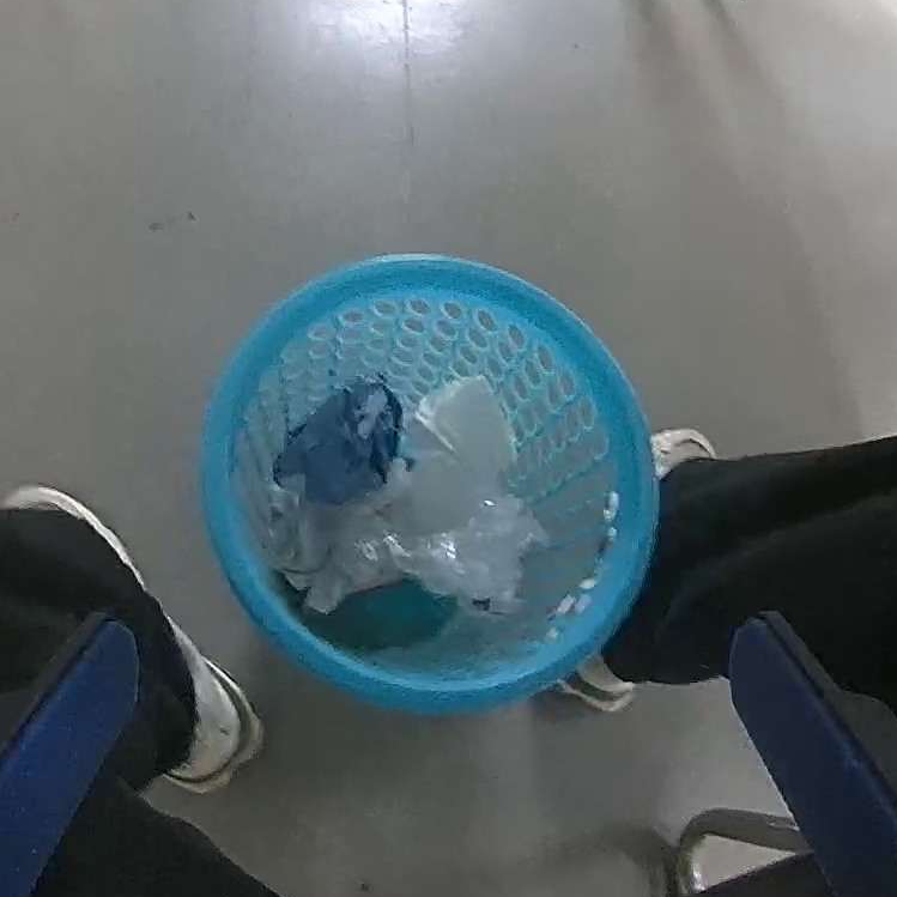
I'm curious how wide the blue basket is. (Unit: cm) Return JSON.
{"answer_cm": 26.6}
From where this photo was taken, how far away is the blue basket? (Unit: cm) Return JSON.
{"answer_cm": 47.3}
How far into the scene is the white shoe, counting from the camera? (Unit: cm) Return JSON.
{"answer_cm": 48.2}
